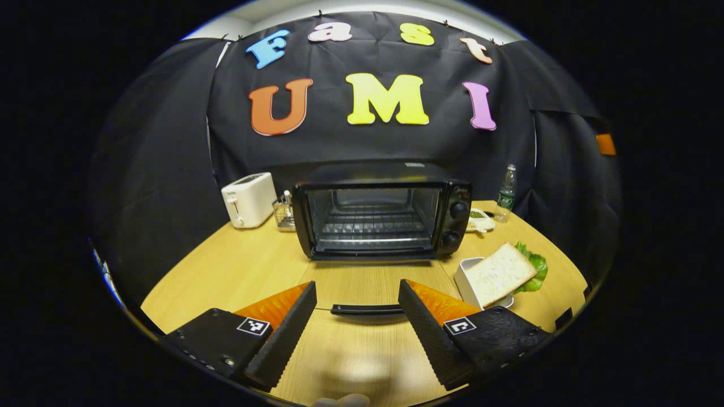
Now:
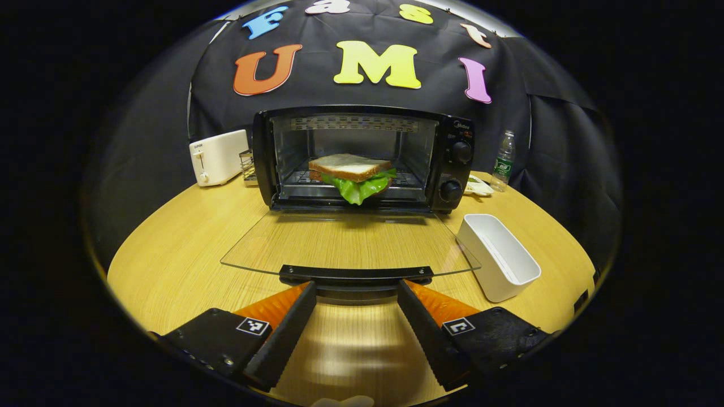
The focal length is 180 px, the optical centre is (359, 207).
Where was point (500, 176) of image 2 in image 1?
[503, 207]
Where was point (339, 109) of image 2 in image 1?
[362, 187]
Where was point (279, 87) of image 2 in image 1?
[297, 128]
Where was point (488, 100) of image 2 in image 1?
[493, 127]
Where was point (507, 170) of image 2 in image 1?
[509, 203]
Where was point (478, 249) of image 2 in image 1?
[466, 289]
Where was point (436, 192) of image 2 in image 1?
[439, 242]
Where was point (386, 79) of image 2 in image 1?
[396, 116]
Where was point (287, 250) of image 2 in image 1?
[327, 292]
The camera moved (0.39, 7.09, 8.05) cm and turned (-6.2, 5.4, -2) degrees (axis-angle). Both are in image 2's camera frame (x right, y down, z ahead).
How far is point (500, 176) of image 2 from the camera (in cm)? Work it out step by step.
Match in image 1: (503, 207)
Lens distortion: too large to triangulate
Depth ≈ 38.3 cm
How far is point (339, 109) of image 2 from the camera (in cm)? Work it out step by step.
Match in image 1: (362, 187)
Lens distortion: too large to triangulate
Depth ≈ 19.1 cm
